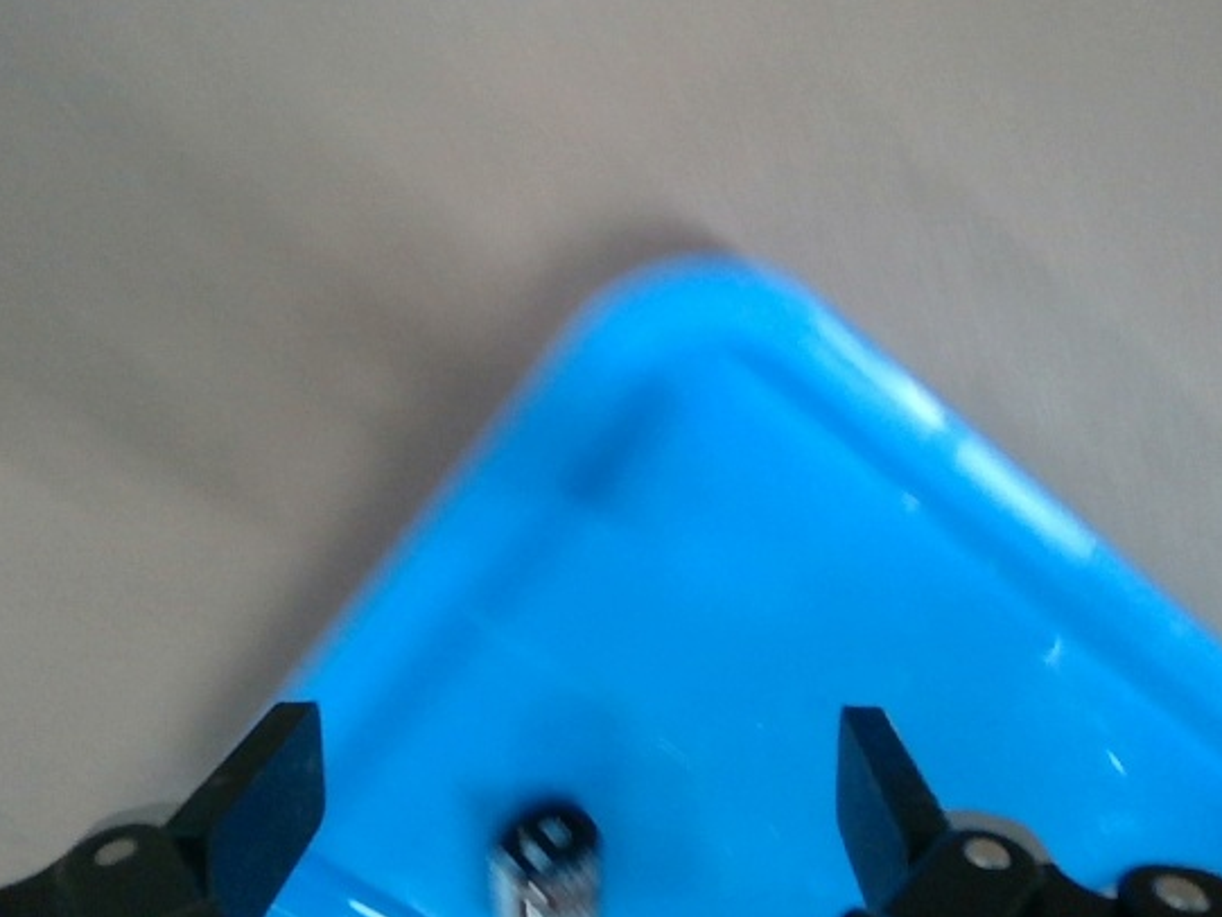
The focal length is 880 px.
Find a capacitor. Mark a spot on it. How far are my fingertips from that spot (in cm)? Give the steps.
Where the fingertips would meet: at (580, 753), depth ≈ 16.4 cm
Capacitor: at (545, 854), depth ≈ 23.4 cm
Ahead = object depth - fingertip depth = 23.4 - 16.4 = 7.0 cm
Right of the fingertips ≈ -1.4 cm
Down from the fingertips ≈ 5.4 cm
Distance = √(ahead² + right² + down²) = √(7.0² + (-1.4)² + 5.4²) = 9.0 cm
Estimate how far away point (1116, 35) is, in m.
0.192
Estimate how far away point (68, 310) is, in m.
0.206
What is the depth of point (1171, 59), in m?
0.194
